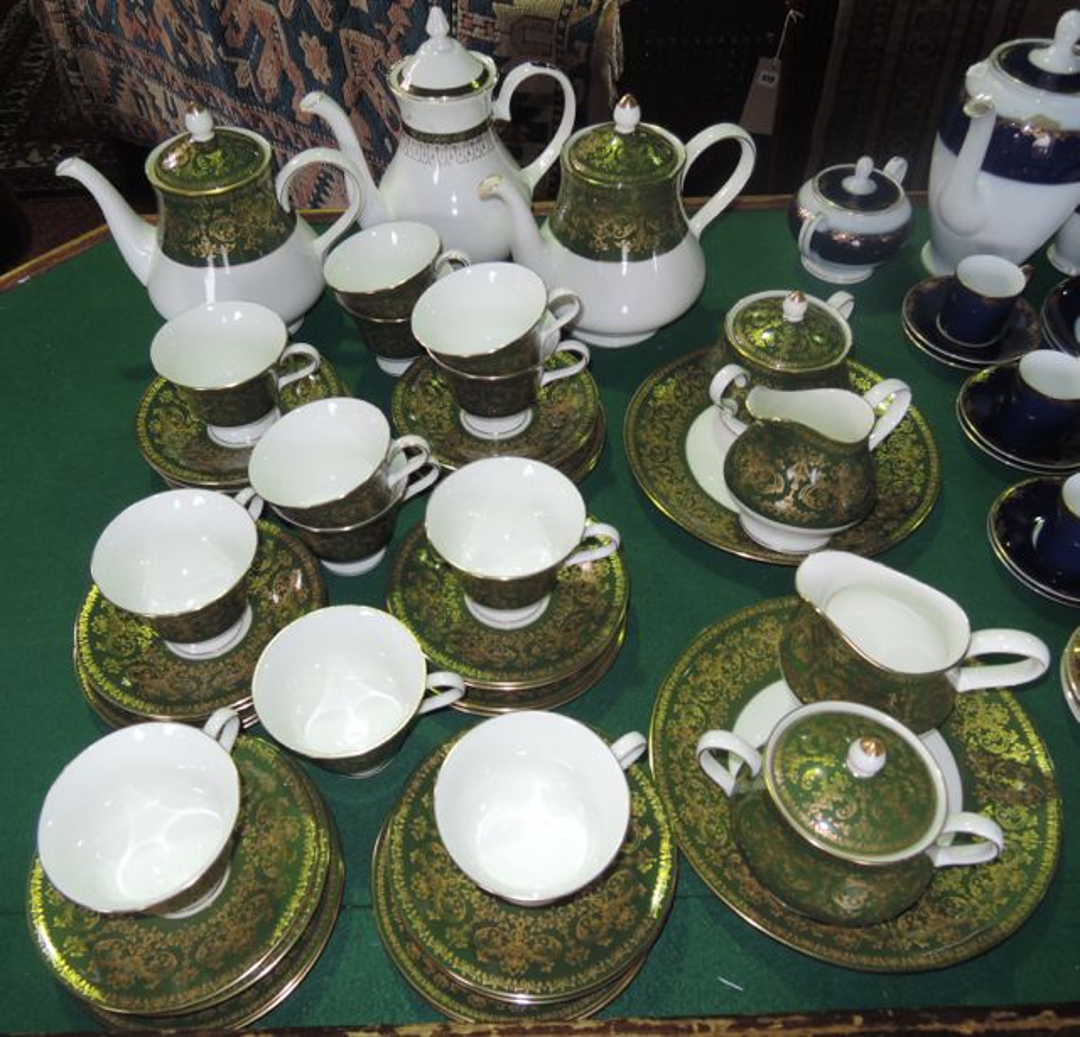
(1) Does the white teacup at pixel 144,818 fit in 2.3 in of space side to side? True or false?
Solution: false
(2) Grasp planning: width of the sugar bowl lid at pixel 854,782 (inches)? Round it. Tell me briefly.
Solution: Close to 4 in.
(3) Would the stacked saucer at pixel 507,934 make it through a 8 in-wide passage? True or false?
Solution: true
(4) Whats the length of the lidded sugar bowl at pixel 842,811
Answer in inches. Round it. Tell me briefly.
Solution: Somewhere around 6 in.
